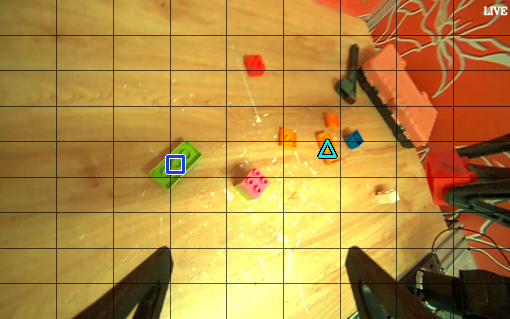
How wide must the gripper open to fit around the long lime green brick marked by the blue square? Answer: Approx. 3.3 centimeters
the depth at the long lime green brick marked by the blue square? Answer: Approx. 24.3 centimeters
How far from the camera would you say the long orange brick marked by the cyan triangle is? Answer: Approx. 37.7 centimeters
